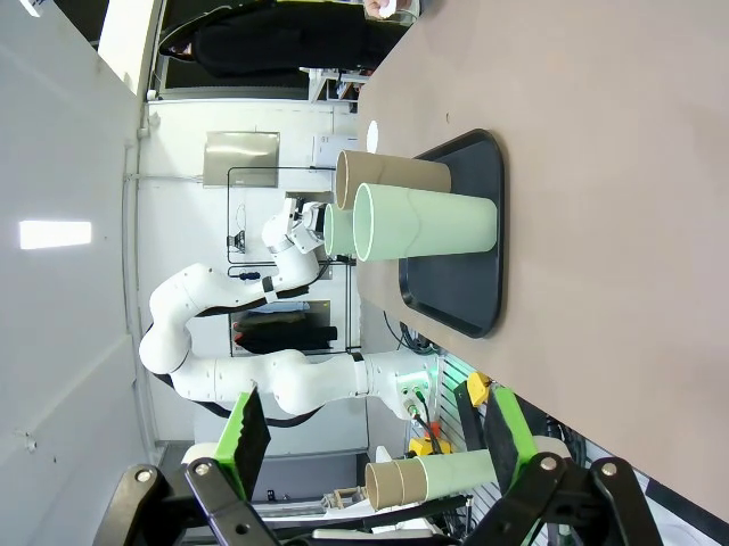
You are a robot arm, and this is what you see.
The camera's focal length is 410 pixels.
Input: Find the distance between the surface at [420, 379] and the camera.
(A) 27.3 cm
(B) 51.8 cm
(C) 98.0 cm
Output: C
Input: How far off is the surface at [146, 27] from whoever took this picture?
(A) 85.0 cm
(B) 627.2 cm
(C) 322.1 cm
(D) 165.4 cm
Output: C
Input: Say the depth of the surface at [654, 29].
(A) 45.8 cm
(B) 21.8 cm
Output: B
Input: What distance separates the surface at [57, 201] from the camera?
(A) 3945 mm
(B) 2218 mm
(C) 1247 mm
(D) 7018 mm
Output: B
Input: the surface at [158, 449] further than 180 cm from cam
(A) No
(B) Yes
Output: B
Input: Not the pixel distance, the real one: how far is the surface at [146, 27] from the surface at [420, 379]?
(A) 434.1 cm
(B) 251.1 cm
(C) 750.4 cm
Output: A
